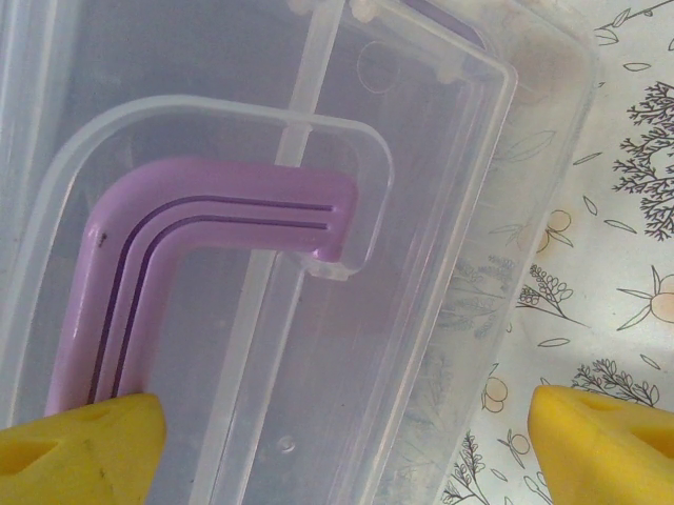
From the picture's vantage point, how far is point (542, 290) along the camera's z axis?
0.15 metres

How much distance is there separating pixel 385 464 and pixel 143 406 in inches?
5.66

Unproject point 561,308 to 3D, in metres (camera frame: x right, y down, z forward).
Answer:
(0.079, 0.020, 0.145)

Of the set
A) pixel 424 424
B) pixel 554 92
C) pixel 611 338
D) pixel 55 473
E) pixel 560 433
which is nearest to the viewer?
pixel 55 473

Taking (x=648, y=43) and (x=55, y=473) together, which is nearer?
(x=55, y=473)

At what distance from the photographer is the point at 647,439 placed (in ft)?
0.23

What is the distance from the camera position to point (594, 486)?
2.80 inches

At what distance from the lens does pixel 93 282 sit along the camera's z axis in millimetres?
76

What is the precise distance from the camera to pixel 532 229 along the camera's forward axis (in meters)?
0.15

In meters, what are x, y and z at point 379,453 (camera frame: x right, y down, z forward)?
(0.019, 0.096, 0.195)

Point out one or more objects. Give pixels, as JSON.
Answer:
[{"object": "clear lid", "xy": [421, 210]}]

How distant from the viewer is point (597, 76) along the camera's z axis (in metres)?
0.14

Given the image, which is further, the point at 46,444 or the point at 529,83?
the point at 529,83

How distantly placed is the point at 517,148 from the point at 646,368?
88 millimetres

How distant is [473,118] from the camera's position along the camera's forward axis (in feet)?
0.57

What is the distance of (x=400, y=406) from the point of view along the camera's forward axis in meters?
0.19

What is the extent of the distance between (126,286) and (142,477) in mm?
41

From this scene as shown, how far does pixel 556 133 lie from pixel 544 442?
11.3 centimetres
